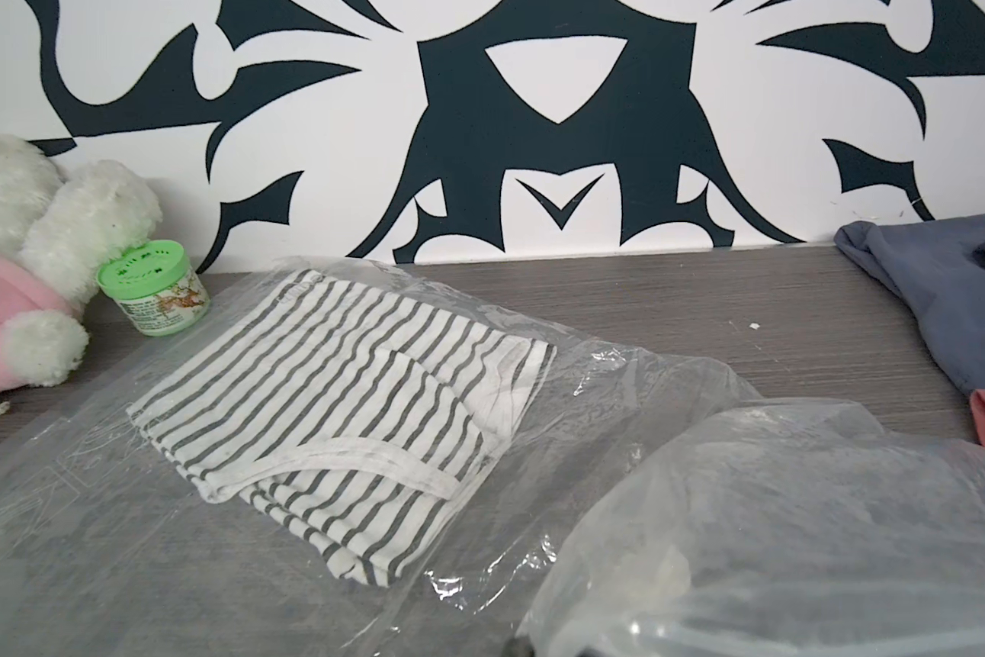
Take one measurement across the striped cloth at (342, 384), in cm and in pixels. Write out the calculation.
Actual span ≈ 20.5 cm
Edges: (267, 513), (395, 294)
Span in pixels = √((395 − 267)² + (513 − 294)²) = 254 px
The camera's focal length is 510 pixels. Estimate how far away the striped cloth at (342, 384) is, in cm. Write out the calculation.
Distance from the camera = focal length × actual span / span in pixels = 510 × 20.5 / 254 = 41.2 cm
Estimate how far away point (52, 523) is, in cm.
32.7
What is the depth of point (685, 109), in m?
0.457
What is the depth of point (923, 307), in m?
0.413
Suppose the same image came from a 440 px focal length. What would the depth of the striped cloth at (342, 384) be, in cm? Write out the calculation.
Distance from the camera = focal length × actual span / span in pixels = 440 × 20.5 / 254 = 35.5 cm
